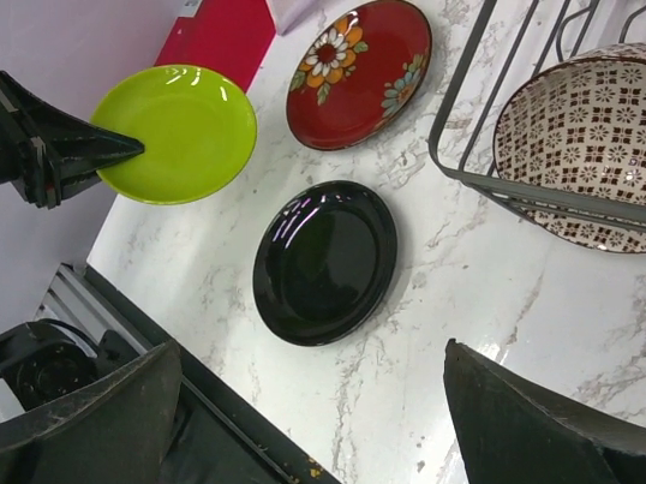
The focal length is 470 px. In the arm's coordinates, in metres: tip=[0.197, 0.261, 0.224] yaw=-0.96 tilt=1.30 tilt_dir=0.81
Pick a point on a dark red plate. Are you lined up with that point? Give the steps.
Dark red plate: pixel (363, 69)
Spot straight below the gripper: (498, 413)
Gap right in the image: about -0.075 m
Gap up in the image: about 0.329 m
Image right, in the arm's axes = (cos(yaw), sin(yaw)) = (cos(-0.96), sin(-0.96)) = (0.574, -0.819)
Image up, in the arm's axes = (-sin(yaw), cos(yaw)) = (0.819, 0.574)
Move = gap right * image right + gap up * image up = -0.075 * (0.574, -0.819) + 0.329 * (0.819, 0.574) = (0.226, 0.250) m
Goal = tip + move = (0.197, 0.261) + (0.226, 0.250) = (0.423, 0.511) m
Distance to move = sqrt(0.226^2 + 0.250^2) = 0.337 m
Lined up (within 0.02 m)? 0.337 >= 0.02, so no
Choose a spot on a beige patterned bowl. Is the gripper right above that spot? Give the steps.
Beige patterned bowl: pixel (605, 125)
Spot straight below the gripper: (498, 413)
Gap right in the image: about 0.099 m
Gap up in the image: about 0.150 m
Image right, in the arm's axes = (cos(yaw), sin(yaw)) = (cos(-0.96), sin(-0.96)) = (0.574, -0.819)
Image up, in the arm's axes = (-sin(yaw), cos(yaw)) = (0.819, 0.574)
Move = gap right * image right + gap up * image up = 0.099 * (0.574, -0.819) + 0.150 * (0.819, 0.574) = (0.180, 0.005) m
Goal = tip + move = (0.197, 0.261) + (0.180, 0.005) = (0.377, 0.266) m
Distance to move = sqrt(0.180^2 + 0.005^2) = 0.180 m
Lined up (within 0.02 m)? 0.180 >= 0.02, so no
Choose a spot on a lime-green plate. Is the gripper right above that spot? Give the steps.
Lime-green plate: pixel (192, 119)
Spot straight below the gripper: (498, 413)
Gap right in the image: about -0.212 m
Gap up in the image: about 0.276 m
Image right, in the arm's axes = (cos(yaw), sin(yaw)) = (cos(-0.96), sin(-0.96)) = (0.574, -0.819)
Image up, in the arm's axes = (-sin(yaw), cos(yaw)) = (0.819, 0.574)
Move = gap right * image right + gap up * image up = -0.212 * (0.574, -0.819) + 0.276 * (0.819, 0.574) = (0.104, 0.332) m
Goal = tip + move = (0.197, 0.261) + (0.104, 0.332) = (0.301, 0.593) m
Distance to move = sqrt(0.104^2 + 0.332^2) = 0.348 m
Lined up (within 0.02 m)? 0.348 >= 0.02, so no
